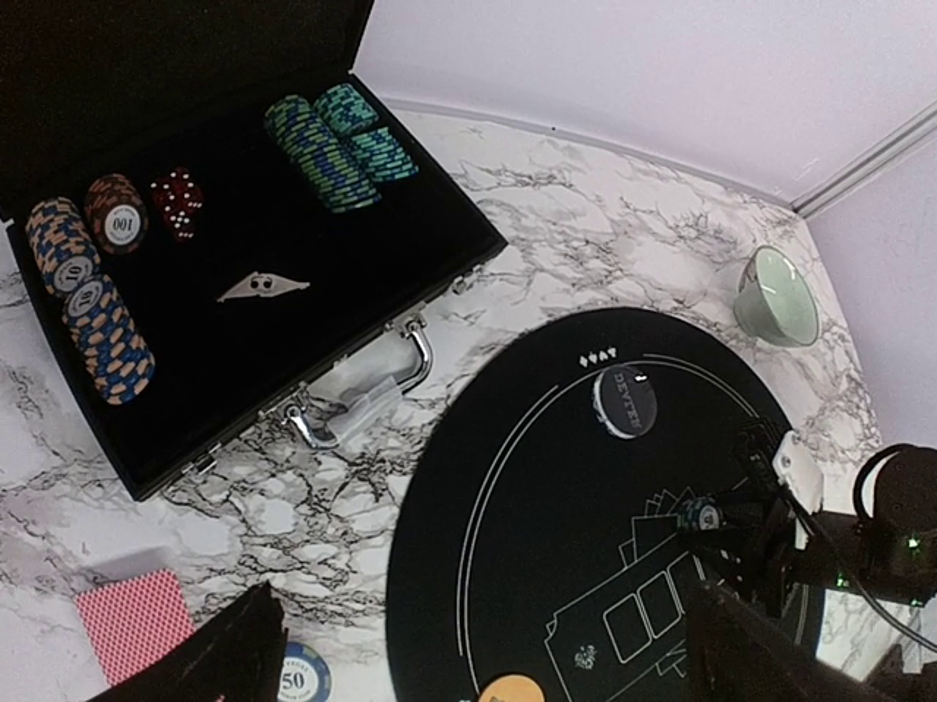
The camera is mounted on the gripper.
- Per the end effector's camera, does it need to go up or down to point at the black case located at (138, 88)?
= up
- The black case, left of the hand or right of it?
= left
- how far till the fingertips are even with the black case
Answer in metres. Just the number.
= 0.217
